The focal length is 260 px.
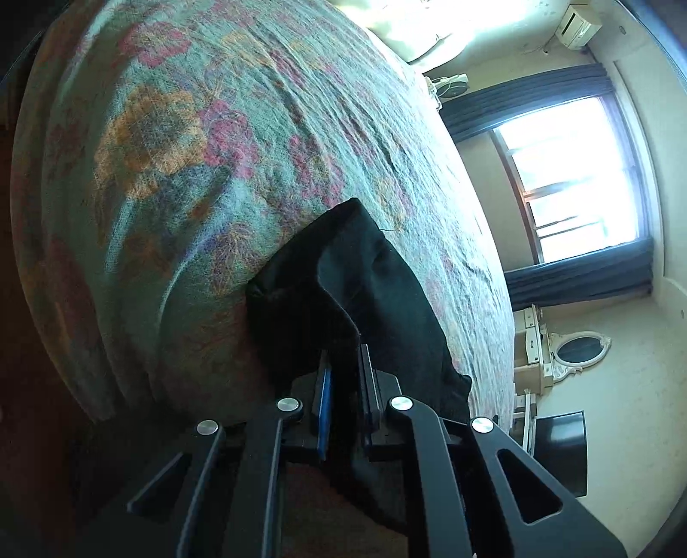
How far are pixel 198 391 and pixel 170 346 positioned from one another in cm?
2.7

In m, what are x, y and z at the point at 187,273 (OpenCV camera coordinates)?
(-0.080, -0.007, 0.116)

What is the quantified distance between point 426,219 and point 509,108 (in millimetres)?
3037

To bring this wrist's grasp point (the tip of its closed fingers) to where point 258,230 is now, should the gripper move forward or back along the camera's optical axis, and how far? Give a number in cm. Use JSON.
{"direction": "forward", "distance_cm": 2.5}

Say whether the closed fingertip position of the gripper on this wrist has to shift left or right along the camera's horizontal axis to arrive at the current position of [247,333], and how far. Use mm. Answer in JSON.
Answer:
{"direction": "left", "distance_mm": 54}

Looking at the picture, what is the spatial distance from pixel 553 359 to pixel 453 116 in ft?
10.137

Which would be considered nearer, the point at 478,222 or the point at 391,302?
the point at 391,302

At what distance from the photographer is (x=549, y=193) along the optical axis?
2455mm

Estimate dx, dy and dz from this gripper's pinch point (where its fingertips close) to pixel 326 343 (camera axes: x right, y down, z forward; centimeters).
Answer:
(-0.9, -0.7, -0.3)

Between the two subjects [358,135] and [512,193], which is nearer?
[358,135]

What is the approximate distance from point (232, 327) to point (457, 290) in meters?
0.450

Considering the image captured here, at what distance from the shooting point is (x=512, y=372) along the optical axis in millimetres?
1174

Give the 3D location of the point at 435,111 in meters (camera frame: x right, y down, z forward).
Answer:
(0.457, -0.888, 1.062)

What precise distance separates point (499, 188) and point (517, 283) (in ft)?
4.097

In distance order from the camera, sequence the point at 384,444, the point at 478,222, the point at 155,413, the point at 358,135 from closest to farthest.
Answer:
the point at 384,444 → the point at 155,413 → the point at 358,135 → the point at 478,222

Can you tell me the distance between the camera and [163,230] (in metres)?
0.107

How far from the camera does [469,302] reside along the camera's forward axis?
1.767ft

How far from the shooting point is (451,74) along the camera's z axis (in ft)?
6.086

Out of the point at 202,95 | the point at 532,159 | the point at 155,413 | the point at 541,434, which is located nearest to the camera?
the point at 155,413

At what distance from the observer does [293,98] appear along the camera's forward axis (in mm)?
204

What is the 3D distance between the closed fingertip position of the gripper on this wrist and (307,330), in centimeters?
2.3

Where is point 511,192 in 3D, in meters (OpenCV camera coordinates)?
(2.079, -1.177, 2.653)

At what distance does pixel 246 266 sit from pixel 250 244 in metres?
0.014

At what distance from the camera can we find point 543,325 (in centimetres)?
275.2

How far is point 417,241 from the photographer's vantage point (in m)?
0.364

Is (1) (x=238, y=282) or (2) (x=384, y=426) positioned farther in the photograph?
(1) (x=238, y=282)

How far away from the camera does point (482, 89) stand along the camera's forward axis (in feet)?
6.891
